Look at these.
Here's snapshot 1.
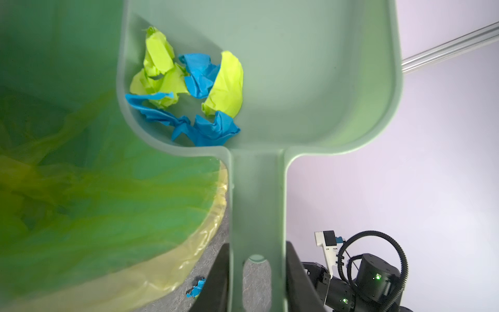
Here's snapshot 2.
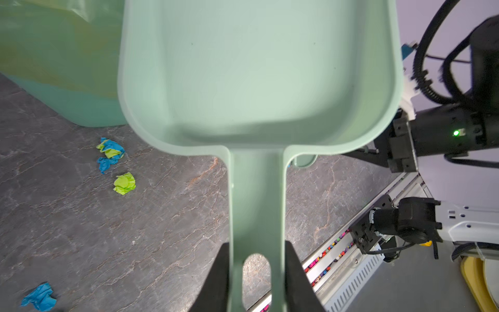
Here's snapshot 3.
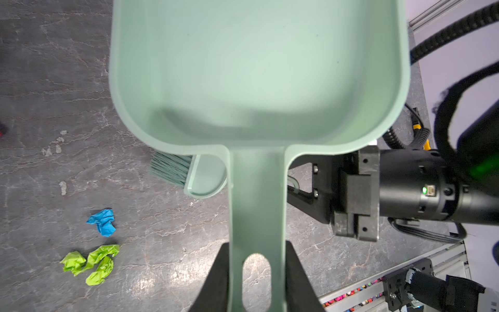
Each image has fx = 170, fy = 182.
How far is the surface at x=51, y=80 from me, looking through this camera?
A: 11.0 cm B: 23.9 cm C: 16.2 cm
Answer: B
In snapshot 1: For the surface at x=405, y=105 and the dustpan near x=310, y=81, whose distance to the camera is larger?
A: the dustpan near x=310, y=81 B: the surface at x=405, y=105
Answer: B
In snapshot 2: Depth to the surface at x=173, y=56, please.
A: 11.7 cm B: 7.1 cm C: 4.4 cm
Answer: A
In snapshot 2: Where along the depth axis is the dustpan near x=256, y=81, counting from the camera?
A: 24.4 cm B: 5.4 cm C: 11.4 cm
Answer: C
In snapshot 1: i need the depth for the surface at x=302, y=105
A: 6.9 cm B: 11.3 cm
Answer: B
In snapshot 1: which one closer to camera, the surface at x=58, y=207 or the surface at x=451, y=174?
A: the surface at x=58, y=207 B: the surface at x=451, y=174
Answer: A
